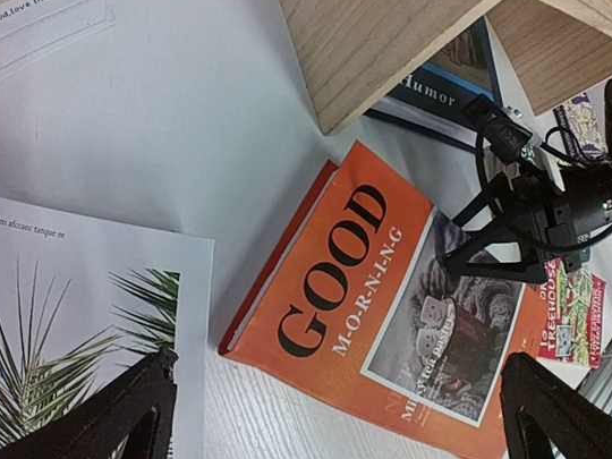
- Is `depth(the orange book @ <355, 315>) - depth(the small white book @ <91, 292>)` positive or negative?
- Positive
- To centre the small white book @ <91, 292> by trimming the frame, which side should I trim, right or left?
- Right
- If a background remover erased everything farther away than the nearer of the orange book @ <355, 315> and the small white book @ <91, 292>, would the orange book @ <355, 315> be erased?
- Yes
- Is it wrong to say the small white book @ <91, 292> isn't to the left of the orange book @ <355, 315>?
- Yes
